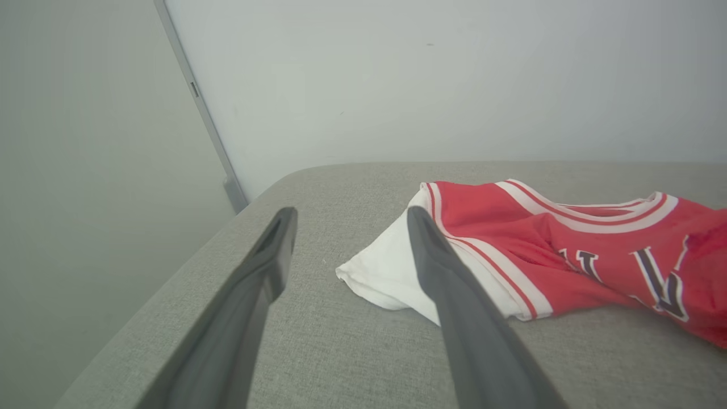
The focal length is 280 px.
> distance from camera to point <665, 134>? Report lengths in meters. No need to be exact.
0.48 meters
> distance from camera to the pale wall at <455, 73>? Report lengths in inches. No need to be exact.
21 inches
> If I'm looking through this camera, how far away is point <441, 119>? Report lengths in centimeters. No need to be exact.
60 centimeters
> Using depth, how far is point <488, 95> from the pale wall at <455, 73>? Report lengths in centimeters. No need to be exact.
8 centimeters
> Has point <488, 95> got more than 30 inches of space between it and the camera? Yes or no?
No
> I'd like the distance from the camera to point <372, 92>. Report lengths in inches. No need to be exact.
24 inches
